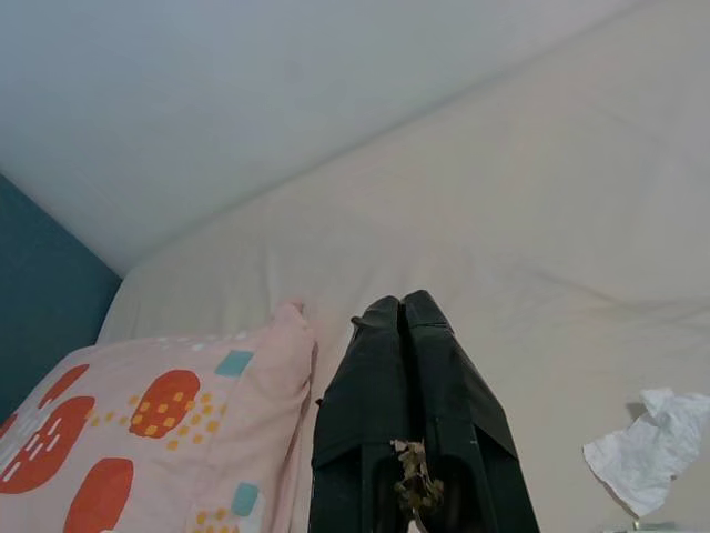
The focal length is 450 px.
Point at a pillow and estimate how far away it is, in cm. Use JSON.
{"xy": [166, 433], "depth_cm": 38.2}
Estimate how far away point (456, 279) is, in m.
0.522
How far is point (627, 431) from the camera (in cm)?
33.6
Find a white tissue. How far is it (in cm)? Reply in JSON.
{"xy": [637, 460], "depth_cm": 31.9}
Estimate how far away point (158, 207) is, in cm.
87.3
